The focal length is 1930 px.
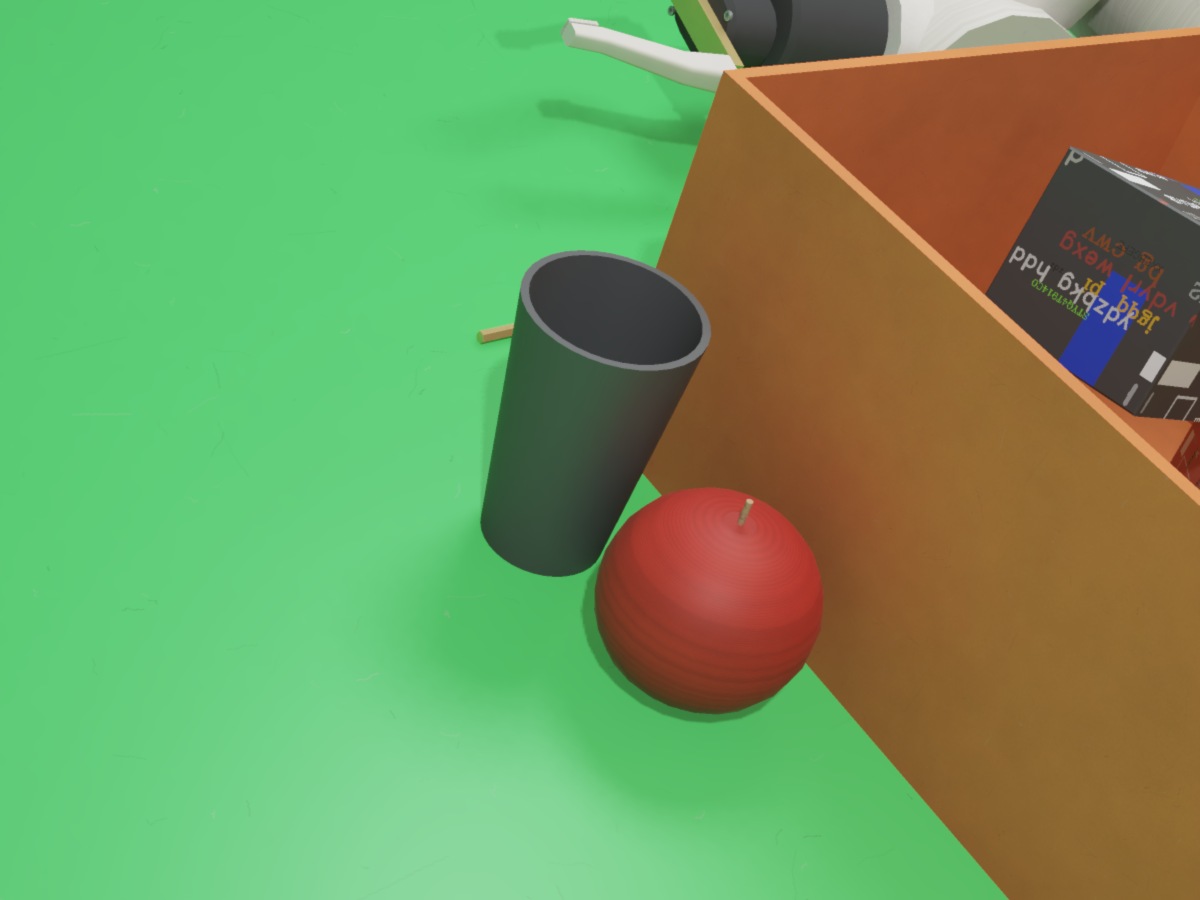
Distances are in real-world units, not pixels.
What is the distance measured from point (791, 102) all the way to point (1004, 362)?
0.159 metres

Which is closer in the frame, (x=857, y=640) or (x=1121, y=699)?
(x=1121, y=699)

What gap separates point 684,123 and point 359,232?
234 mm

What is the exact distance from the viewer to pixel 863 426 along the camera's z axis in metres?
0.675

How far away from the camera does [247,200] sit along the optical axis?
2.824 ft

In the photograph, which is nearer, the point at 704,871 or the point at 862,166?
the point at 704,871

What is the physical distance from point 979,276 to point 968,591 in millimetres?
270

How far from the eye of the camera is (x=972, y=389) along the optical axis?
2.066ft

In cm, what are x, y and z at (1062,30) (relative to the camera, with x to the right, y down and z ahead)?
(23.8, -21.6, 99.1)

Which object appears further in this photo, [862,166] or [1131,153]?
[1131,153]

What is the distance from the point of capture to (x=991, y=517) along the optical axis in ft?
2.078

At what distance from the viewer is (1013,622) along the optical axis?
2.080ft

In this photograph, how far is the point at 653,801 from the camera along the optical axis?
2.136ft

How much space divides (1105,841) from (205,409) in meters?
0.367

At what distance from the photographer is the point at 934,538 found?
0.657 m

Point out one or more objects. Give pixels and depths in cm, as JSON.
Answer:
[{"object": "cup", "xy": [584, 403], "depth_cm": 66.2}]

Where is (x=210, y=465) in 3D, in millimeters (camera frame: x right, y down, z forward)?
(-146, 6, 721)

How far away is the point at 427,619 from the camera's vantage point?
689 millimetres
